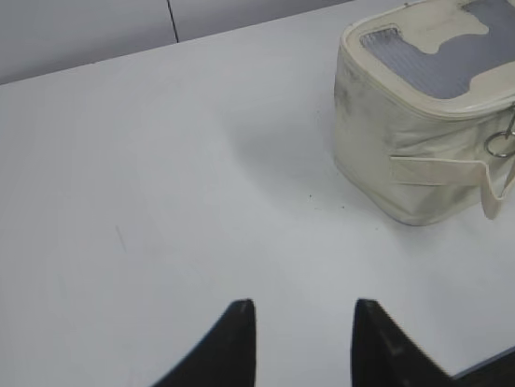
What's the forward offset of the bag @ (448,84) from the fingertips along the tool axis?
Roughly 26.0 centimetres.

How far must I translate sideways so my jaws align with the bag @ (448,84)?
11.3 centimetres right.

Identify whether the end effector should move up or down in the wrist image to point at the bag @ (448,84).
Up.

